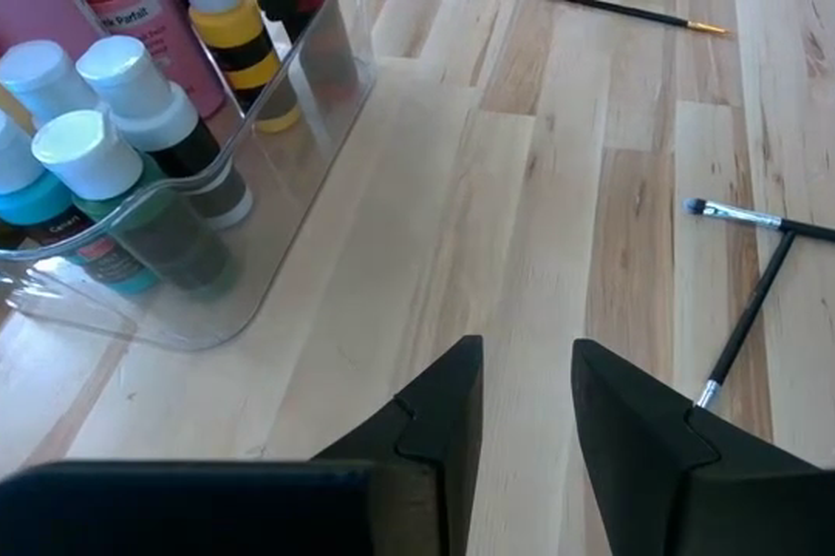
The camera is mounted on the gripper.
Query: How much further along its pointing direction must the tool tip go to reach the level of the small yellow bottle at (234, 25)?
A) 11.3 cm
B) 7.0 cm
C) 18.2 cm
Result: C)
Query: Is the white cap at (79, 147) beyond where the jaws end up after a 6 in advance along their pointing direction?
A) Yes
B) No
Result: B)
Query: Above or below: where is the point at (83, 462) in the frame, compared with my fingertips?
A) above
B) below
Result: B)
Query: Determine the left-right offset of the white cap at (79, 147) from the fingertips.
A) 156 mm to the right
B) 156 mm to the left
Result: B)
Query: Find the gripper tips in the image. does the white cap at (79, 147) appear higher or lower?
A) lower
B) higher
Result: B)
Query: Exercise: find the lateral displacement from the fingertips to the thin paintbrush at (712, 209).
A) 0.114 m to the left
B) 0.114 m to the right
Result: B)
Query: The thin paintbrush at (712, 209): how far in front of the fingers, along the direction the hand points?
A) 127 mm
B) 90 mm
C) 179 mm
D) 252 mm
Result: C)
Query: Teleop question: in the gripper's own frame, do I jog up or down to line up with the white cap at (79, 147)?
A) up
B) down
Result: A)
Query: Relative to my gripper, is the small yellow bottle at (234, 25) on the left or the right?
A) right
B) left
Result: B)
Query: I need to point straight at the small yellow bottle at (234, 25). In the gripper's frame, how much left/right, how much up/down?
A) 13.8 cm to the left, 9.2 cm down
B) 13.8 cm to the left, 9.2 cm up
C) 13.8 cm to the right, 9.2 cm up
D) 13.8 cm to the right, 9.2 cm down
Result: B)
